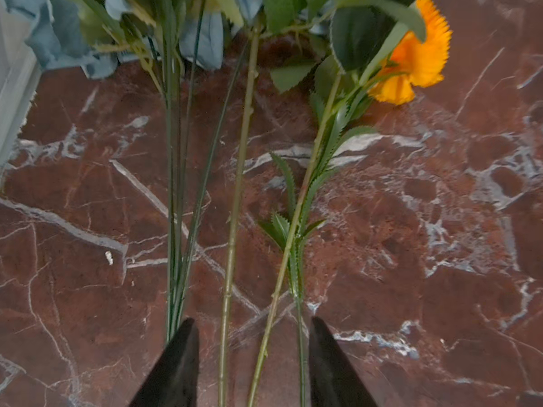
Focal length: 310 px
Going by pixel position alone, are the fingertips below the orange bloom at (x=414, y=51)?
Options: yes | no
yes
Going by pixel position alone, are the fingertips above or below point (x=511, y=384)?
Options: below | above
above
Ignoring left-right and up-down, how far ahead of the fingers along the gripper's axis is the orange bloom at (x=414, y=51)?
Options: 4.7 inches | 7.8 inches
4.7 inches
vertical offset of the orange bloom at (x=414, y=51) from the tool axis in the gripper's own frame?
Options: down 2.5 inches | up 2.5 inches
up 2.5 inches
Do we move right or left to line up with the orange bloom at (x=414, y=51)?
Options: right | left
right
